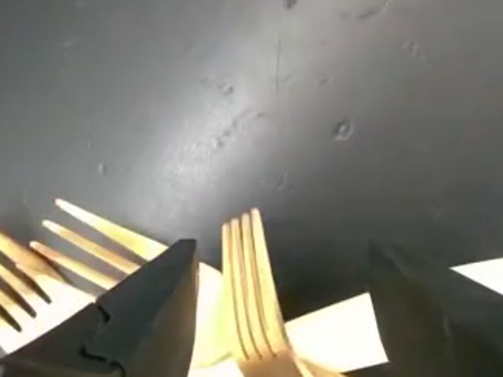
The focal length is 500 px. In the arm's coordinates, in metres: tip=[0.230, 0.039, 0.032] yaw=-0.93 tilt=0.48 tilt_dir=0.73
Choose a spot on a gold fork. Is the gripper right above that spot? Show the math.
Gold fork: at (256, 297)
Going straight down, the gripper lands at: (278, 255)
Error right in the image ≈ -0.006 m
Error up in the image ≈ -0.009 m
Image right, in the arm's axes = (cos(yaw), sin(yaw)) = (cos(-0.93), sin(-0.93)) = (0.598, -0.802)
Image up, in the arm's axes = (-sin(yaw), cos(yaw)) = (0.802, 0.598)
Move = error right · image right + error up · image up = -0.006 · (0.598, -0.802) + (-0.009) · (0.802, 0.598) = (-0.011, -0.001) m
Goal = tip + move = (0.230, 0.039) + (-0.011, -0.001) = (0.219, 0.038) m
Distance to move = √((-0.011)² + (-0.001)²) = 0.011 m
Lined up (within 0.02 m)? 0.011 < 0.02, so yes
